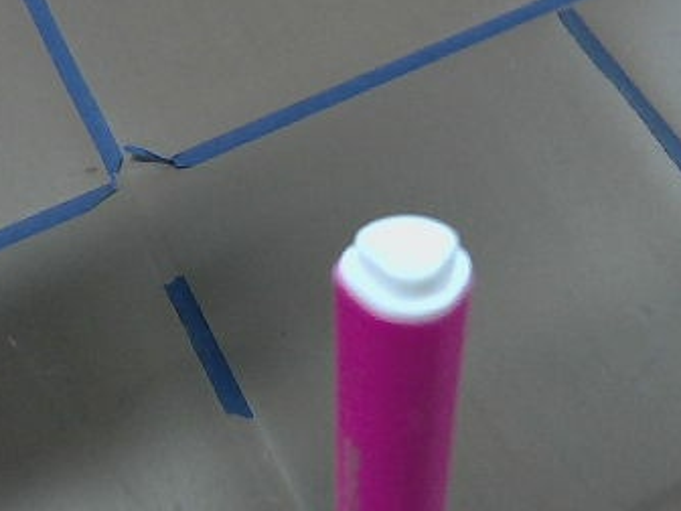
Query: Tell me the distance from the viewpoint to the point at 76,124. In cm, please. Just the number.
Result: 46.1
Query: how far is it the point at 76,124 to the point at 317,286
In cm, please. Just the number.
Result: 14.9
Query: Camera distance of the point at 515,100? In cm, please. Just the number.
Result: 46.5
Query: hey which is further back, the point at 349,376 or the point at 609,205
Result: point at 609,205
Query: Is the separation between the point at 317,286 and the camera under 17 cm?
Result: No
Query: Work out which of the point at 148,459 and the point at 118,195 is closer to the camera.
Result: point at 148,459
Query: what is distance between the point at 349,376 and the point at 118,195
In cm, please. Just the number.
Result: 35.1
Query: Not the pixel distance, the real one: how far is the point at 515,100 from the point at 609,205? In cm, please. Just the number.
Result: 7.1
